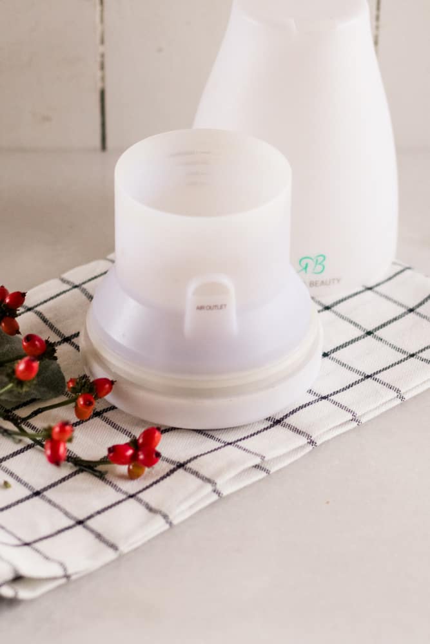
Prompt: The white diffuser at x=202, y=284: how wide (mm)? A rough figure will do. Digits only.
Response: 98

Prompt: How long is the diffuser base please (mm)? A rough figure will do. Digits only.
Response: 106

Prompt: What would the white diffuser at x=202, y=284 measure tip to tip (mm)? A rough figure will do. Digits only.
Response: 143

